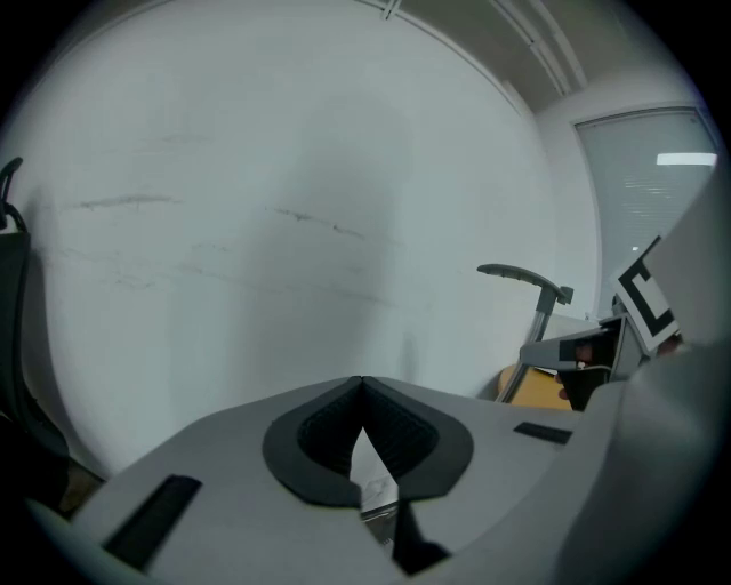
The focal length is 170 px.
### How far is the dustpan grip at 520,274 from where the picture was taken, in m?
Its depth is about 0.171 m.

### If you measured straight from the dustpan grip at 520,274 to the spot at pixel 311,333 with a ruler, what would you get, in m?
I'd say 0.305 m.

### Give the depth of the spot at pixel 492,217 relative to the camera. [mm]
It's roughly 392 mm from the lens.

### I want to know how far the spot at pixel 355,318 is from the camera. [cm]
Estimated at 28.6 cm.

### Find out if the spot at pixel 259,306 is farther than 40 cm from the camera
no

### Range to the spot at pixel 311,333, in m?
About 0.262 m.

